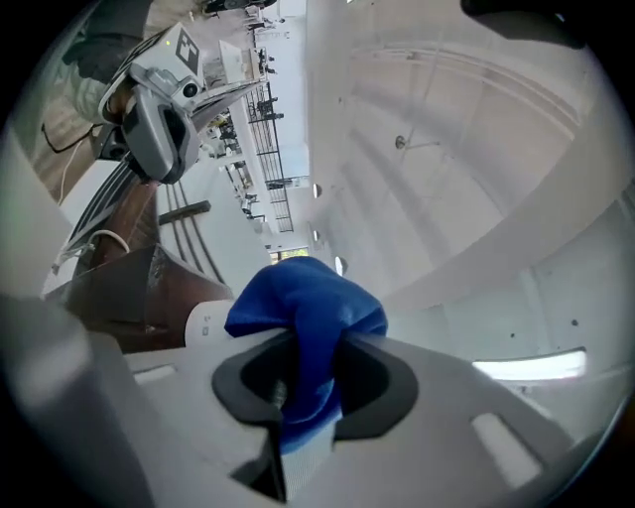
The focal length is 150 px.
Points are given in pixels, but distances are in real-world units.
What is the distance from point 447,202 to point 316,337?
256.0cm

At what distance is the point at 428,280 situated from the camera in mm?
907

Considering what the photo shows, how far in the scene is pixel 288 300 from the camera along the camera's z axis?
0.328ft

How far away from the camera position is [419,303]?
1.019 metres

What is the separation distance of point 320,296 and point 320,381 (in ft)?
0.223

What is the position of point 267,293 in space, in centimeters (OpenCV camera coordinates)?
(-3.7, 2.9, 10.6)

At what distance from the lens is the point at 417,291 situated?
40.87 inches

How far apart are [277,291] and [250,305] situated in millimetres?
25

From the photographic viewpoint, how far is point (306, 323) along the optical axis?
0.088 meters

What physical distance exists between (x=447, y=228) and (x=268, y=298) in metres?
2.564

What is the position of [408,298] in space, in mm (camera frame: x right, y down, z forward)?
(800, 390, 1160)

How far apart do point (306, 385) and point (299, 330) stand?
0.052 m

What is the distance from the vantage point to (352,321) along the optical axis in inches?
3.50

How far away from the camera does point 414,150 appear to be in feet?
6.226

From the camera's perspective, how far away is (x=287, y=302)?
99mm

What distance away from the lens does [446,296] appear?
2.424ft

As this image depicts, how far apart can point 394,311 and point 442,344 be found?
5.921ft

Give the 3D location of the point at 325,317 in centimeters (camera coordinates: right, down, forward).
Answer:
(0.6, 3.9, 8.8)
